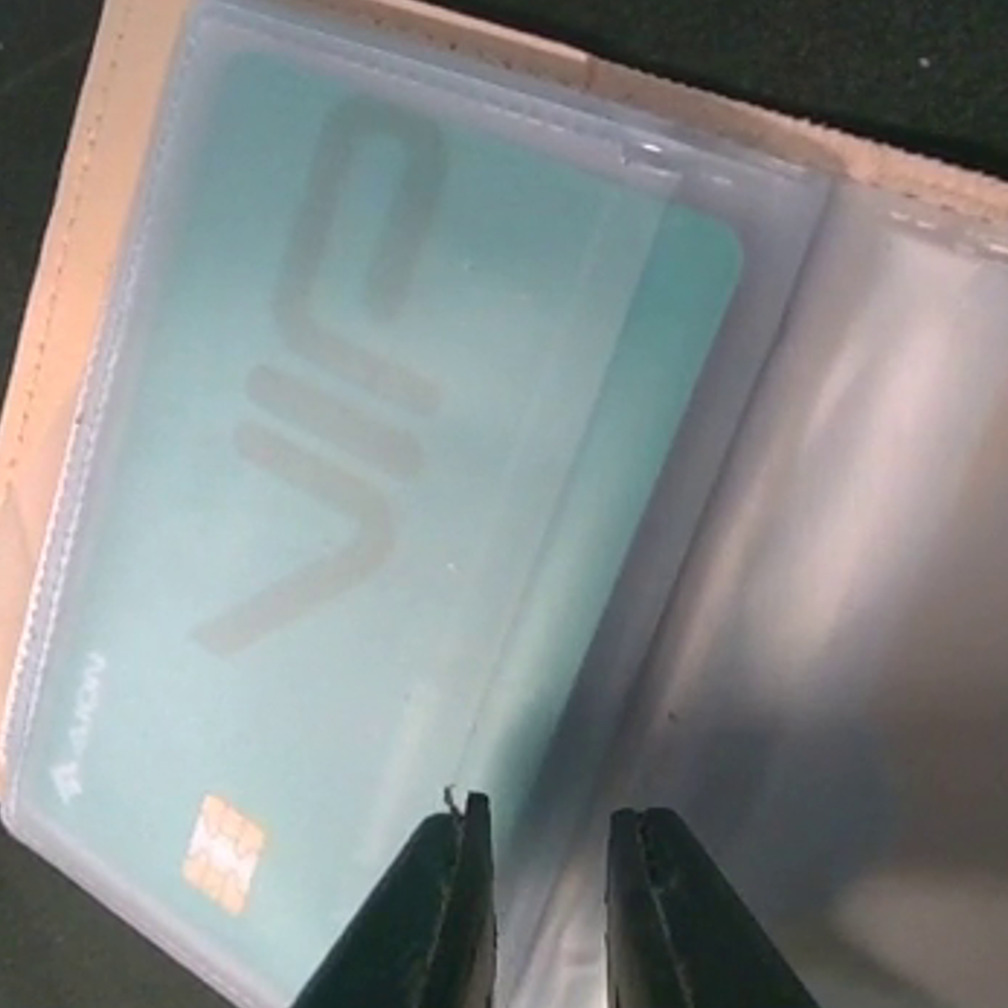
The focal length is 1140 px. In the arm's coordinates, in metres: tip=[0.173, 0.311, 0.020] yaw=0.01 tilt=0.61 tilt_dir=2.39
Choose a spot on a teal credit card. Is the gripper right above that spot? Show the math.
Teal credit card: at (408, 332)
Where the gripper would land: (585, 841)
Offset right in the image ≈ -0.016 m
Offset up in the image ≈ 0.046 m
Image right, in the arm's axes = (cos(yaw), sin(yaw)) = (cos(0.01), sin(0.01)) = (1.000, 0.010)
Image up, in the arm's axes = (-sin(yaw), cos(yaw)) = (-0.010, 1.000)
Move = offset right × image right + offset up × image up = -0.016 × (1.000, 0.010) + 0.046 × (-0.010, 1.000) = (-0.016, 0.046) m
New position = tip + move = (0.173, 0.311) + (-0.016, 0.046) = (0.157, 0.357) m
Length of the move = √((-0.016)² + 0.046²) = 0.049 m
Lined up (within 0.02 m)? 0.049 ≥ 0.02, so no
